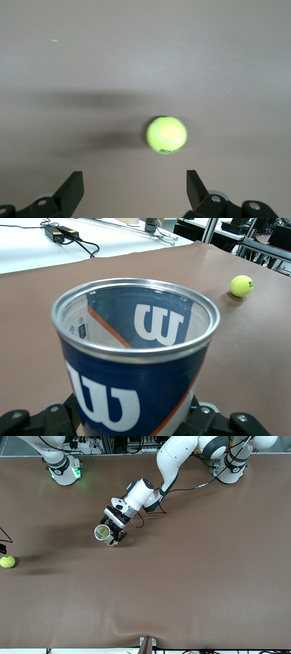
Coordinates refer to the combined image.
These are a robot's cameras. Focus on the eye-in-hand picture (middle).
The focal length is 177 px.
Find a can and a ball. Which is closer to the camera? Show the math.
Can: at (136, 354), depth: about 7.0 cm
Ball: at (241, 286), depth: about 54.7 cm
Compare the depths: 7.0 < 54.7
Answer: can
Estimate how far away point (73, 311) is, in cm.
10.9
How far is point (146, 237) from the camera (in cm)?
96.6
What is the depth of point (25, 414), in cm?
10.2
